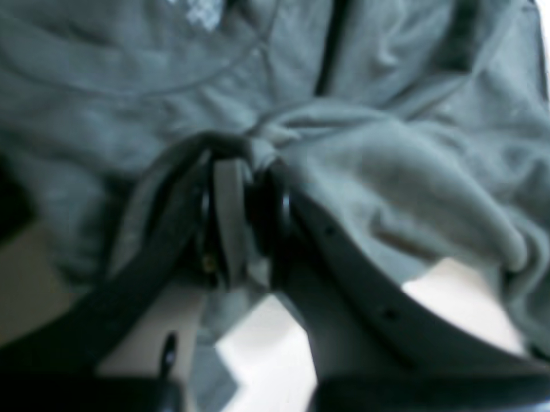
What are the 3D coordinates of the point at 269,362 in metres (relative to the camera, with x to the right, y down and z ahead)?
(-0.004, 0.105, 0.210)

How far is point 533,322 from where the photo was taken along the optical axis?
28.1 cm

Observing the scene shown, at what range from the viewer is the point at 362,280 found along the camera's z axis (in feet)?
0.216

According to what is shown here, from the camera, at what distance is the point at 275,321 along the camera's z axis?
8.03 inches

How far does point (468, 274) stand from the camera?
0.257 metres

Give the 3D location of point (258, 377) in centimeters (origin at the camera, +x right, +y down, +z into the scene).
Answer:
(-1.2, 11.5, 20.9)

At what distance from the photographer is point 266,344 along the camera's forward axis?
0.674ft

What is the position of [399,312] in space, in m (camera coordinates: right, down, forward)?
(0.022, 0.019, 0.058)

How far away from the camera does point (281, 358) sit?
0.212 meters

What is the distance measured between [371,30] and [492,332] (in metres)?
0.264

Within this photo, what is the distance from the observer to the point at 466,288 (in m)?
0.260

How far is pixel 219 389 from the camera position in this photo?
0.199m

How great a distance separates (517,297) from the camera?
0.890ft

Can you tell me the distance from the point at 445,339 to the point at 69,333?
6.2 centimetres
